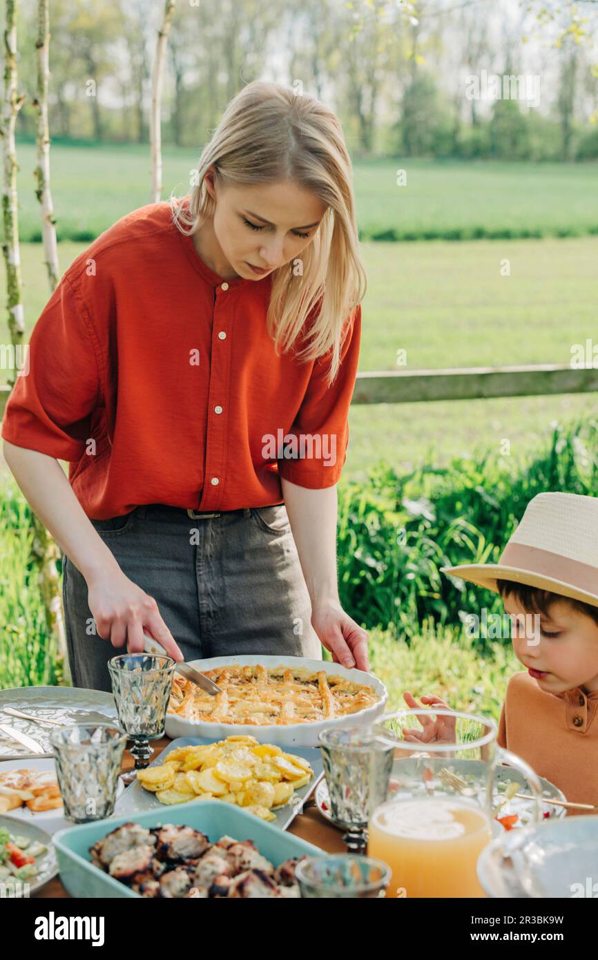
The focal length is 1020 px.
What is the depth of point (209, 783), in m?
1.414
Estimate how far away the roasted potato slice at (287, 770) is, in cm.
146.6
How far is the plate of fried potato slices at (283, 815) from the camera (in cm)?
143.1
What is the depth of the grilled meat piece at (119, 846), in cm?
116.1
